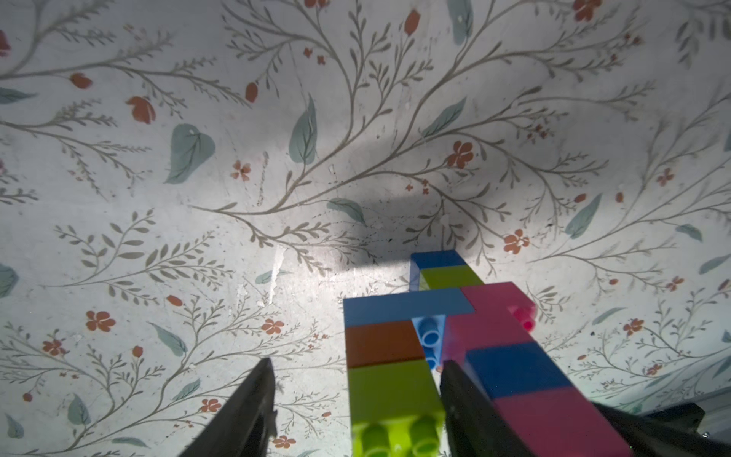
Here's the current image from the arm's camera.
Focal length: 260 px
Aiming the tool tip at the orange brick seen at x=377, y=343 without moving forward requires 0.5 centimeters right and 0.0 centimeters up.
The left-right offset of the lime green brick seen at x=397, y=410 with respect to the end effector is 1.0 centimeters right.
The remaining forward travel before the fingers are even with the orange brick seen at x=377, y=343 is 1.2 centimeters.
